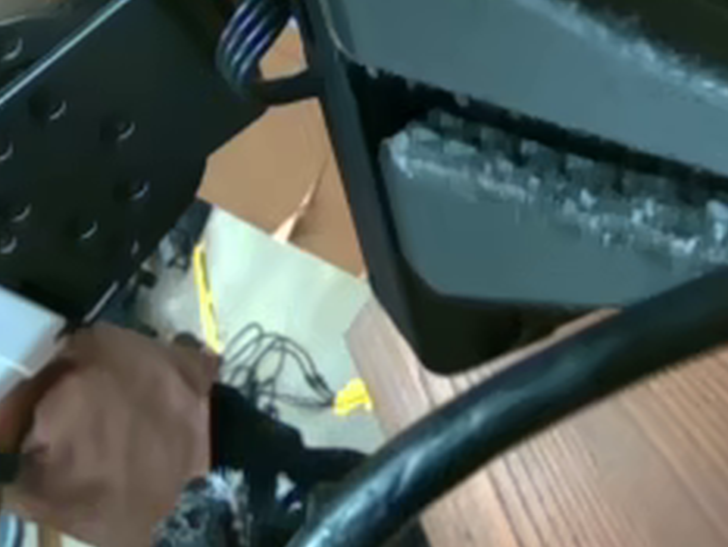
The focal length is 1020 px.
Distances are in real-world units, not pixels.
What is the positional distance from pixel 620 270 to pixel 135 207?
128mm

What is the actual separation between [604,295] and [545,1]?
31mm

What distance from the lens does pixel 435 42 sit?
95 millimetres

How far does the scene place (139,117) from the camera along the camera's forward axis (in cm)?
19.0

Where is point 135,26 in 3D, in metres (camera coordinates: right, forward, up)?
(-0.042, 0.179, 0.045)

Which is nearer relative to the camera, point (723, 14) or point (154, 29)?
point (723, 14)

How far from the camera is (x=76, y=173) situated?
0.640 feet

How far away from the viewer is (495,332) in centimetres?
13.7

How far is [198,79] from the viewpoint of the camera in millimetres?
187

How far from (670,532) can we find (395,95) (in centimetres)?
53.5

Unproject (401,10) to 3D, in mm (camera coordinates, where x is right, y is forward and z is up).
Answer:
(3, 95, 25)

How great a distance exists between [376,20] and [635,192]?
3.0 centimetres

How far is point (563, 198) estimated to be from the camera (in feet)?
0.320

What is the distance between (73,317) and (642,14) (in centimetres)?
16.6

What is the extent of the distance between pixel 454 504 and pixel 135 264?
1.908ft

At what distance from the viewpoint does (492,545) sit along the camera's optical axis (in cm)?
71.0

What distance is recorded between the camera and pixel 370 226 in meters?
0.131

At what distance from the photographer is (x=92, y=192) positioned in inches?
7.80

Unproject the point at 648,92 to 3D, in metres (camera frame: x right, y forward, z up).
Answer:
(0.022, 0.079, 0.014)
